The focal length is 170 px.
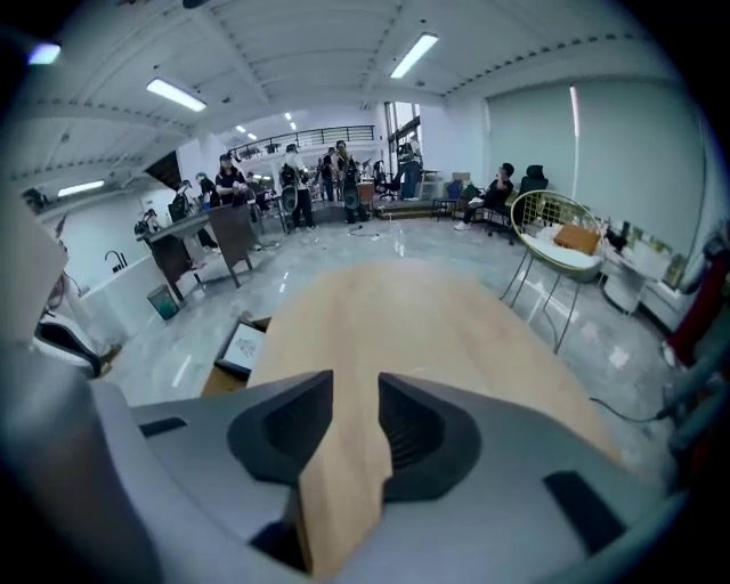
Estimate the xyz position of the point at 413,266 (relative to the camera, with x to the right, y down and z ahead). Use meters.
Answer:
(0.166, -0.073, 0.476)

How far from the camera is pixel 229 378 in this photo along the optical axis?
312 mm

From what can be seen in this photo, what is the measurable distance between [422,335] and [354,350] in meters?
0.115

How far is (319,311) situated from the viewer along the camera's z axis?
34.9cm

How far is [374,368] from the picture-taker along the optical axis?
0.231m

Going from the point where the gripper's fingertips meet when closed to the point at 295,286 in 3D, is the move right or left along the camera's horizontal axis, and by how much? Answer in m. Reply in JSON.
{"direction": "left", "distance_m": 0.468}

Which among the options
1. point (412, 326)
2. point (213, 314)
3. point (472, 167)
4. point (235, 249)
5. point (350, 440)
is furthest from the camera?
point (472, 167)

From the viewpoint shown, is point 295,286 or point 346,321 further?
point 295,286

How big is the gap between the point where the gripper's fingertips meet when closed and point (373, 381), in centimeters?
13.2

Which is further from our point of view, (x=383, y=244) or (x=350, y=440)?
(x=383, y=244)

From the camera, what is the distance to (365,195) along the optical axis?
3.094m

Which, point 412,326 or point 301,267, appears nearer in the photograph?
point 412,326

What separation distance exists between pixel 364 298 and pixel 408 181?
4295 millimetres

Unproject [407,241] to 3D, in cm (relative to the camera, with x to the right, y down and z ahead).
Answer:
(64.9, -62.7, 204.4)

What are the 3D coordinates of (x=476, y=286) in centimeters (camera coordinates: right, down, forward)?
(29.0, -1.2, 36.5)

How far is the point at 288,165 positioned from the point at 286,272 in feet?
6.571

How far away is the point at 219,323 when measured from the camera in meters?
1.032

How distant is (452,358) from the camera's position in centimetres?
22.5

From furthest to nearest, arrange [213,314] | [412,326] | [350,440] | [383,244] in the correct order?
[383,244] > [213,314] > [412,326] > [350,440]

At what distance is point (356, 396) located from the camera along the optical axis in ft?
0.656

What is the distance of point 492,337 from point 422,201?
13.284 ft

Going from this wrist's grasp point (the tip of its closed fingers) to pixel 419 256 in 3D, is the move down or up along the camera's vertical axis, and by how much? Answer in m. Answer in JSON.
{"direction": "up", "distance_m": 0.407}

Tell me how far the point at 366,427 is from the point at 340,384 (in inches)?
2.56

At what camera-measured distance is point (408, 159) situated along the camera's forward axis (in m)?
3.240

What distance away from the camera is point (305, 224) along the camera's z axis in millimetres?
3139

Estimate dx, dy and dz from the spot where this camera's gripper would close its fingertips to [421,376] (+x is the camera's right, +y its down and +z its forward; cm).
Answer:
(9.6, 6.2, 10.4)

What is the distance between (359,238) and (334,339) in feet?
6.864
